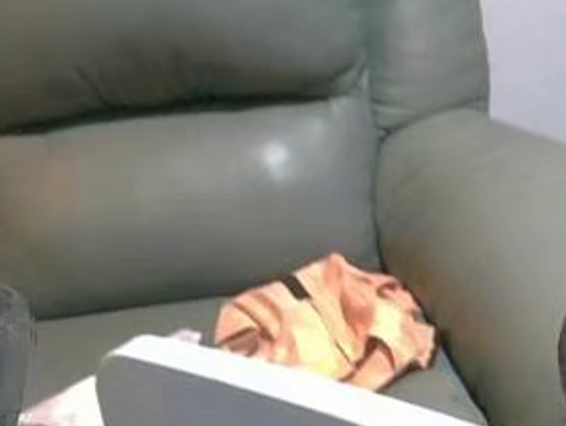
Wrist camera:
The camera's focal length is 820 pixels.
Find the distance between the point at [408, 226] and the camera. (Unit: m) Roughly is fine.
It's about 0.93 meters away.

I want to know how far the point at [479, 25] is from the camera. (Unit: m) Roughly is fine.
The camera is 1.10 meters from the point at [479, 25].

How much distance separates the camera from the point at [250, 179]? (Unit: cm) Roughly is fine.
Somewhere near 99 centimeters.

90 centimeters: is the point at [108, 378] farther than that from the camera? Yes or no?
No.

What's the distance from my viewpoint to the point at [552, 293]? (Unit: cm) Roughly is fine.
Around 71 centimeters.

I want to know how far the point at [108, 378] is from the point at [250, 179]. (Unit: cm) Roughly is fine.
That's roughly 50 centimeters.

